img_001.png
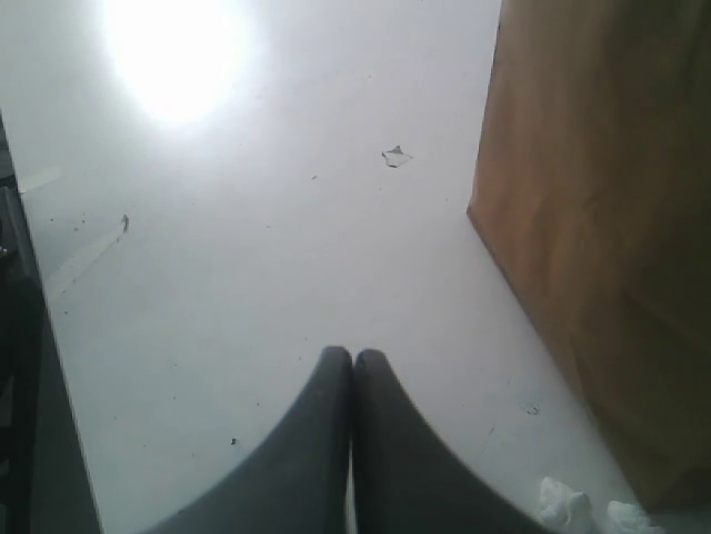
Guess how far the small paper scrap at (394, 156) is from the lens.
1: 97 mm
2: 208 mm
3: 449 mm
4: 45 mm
3
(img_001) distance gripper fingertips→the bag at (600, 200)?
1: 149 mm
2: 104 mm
1
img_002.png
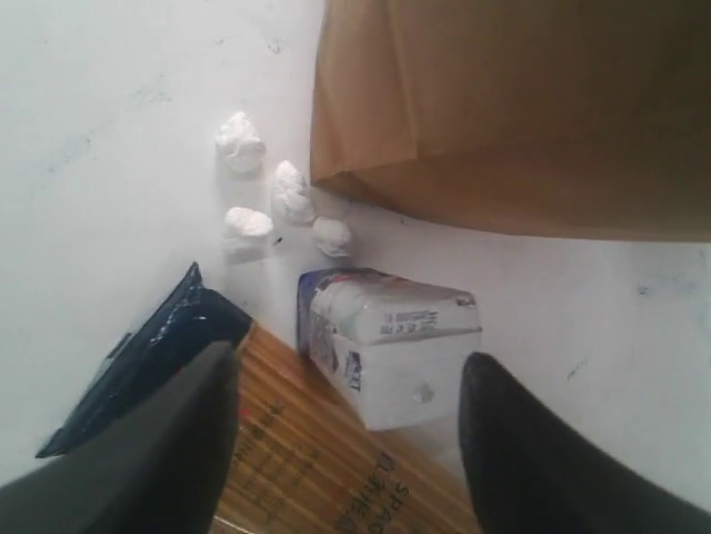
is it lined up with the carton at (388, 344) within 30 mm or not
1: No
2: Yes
2
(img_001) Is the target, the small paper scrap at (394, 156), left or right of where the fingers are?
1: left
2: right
2
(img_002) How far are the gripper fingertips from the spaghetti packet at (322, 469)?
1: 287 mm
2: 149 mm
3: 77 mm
2
